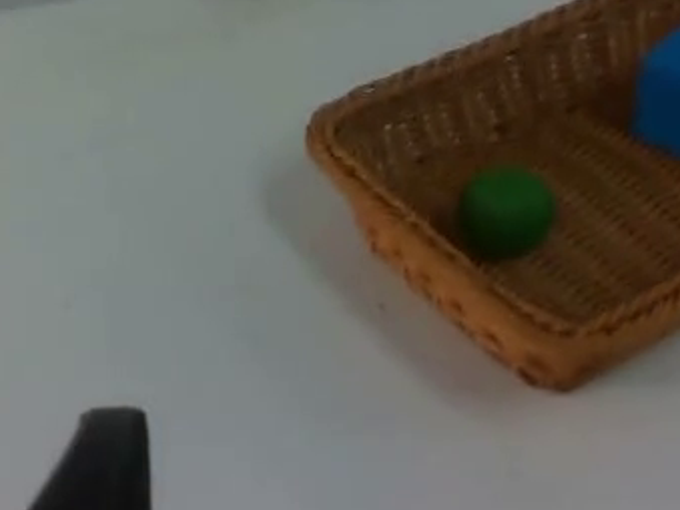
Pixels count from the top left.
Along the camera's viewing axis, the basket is 21 inches out.
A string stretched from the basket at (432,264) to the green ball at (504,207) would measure 2 inches.
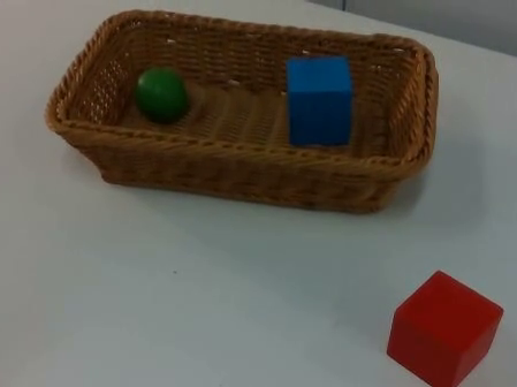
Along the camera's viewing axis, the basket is 21 inches out.
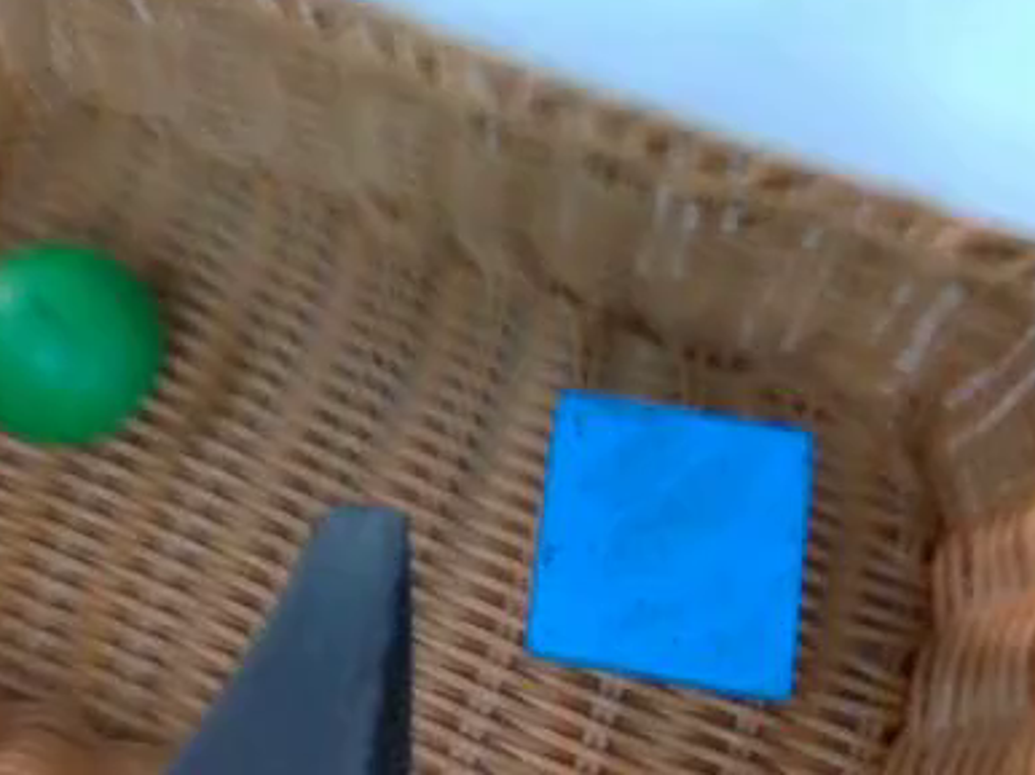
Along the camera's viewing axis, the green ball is 13 inches out.
